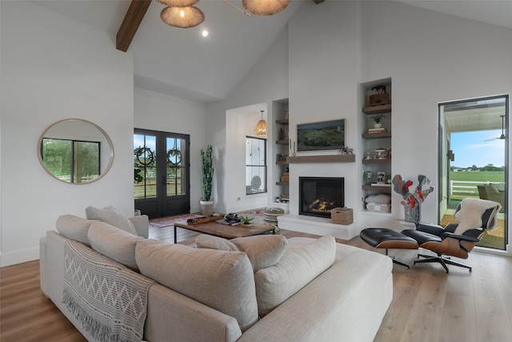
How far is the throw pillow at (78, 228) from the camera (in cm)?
216.6
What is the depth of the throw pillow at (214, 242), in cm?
147.2
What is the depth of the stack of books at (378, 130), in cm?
493.4
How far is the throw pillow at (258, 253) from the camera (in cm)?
135.9
